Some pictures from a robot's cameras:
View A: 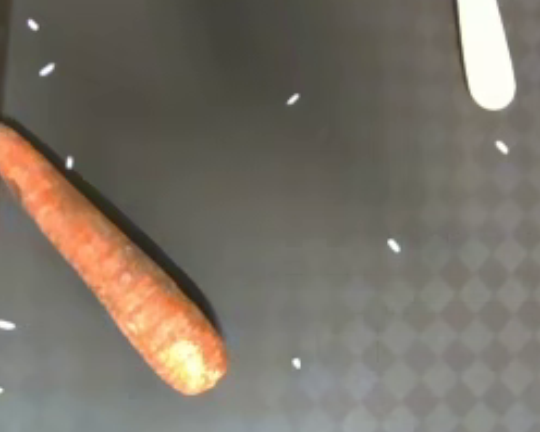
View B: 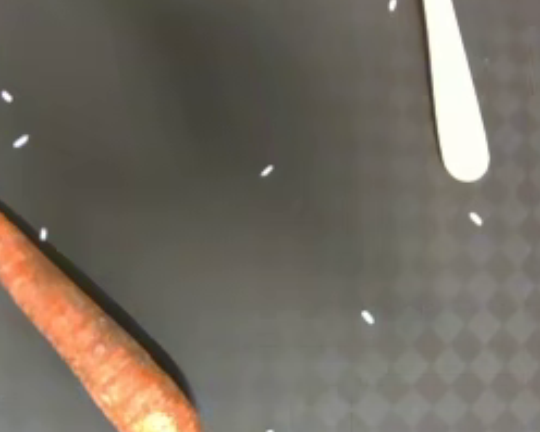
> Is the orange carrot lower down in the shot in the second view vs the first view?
yes
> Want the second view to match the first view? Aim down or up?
down
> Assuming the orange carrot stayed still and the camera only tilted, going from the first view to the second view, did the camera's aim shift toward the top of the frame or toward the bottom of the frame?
toward the top of the frame
